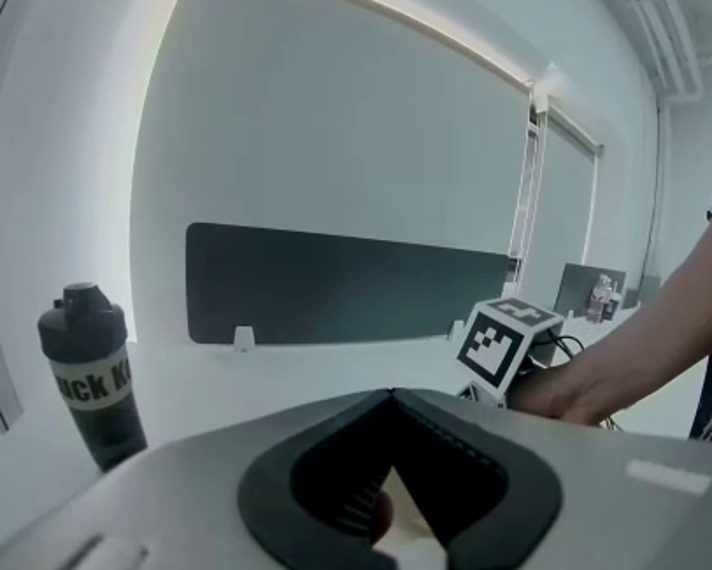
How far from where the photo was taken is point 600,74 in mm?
747

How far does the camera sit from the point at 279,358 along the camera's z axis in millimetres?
540

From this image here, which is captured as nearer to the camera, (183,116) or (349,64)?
(183,116)

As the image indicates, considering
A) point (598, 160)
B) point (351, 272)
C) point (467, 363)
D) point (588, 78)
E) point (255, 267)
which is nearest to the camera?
point (467, 363)

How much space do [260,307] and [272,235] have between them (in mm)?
147

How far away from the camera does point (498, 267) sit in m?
0.692

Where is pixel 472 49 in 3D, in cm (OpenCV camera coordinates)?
(40.1, -86.4, 69.7)

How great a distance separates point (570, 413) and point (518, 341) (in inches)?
3.15

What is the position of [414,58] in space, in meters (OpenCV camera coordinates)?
(0.163, -0.709, 0.650)

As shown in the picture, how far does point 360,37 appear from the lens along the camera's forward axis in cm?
58.6

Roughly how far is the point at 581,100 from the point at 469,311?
3.889 feet

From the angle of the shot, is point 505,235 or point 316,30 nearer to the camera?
point 316,30

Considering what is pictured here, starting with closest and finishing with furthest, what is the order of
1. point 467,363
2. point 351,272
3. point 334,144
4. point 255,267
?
point 467,363 → point 255,267 → point 351,272 → point 334,144

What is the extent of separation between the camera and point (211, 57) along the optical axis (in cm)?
49.6

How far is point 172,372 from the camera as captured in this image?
43.9cm

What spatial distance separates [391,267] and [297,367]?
29.1cm

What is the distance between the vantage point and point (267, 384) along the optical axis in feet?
1.497

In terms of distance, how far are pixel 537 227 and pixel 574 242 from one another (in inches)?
17.34

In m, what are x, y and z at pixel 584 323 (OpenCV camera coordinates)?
(0.982, 0.189, 0.900)

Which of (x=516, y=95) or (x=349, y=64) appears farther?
(x=516, y=95)

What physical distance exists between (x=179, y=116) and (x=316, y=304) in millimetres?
559

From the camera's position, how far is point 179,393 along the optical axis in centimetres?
39.4

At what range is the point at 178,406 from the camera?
368mm
